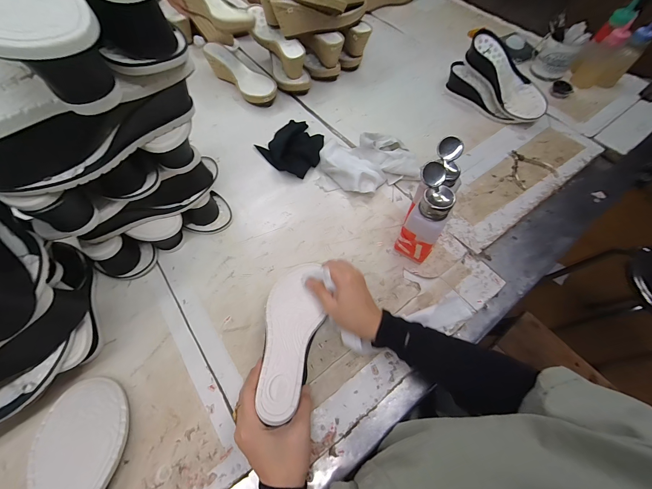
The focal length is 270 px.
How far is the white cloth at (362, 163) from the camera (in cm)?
53.8
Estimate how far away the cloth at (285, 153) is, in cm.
57.8
